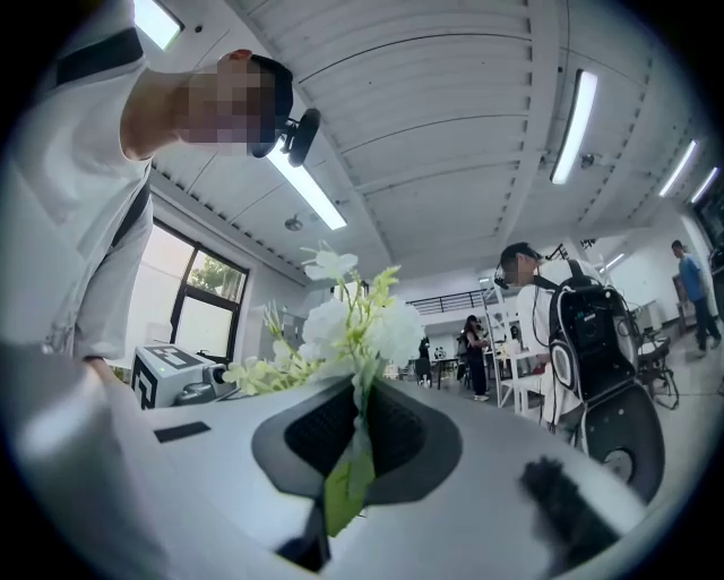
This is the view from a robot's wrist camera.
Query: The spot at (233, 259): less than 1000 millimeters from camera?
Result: no
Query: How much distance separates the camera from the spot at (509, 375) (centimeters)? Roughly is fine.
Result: 204 centimeters
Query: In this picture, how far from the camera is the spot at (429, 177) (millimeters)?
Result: 1618 millimeters
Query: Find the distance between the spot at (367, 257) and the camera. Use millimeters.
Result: 3136 millimeters
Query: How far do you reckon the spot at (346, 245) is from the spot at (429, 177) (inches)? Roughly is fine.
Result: 63 inches
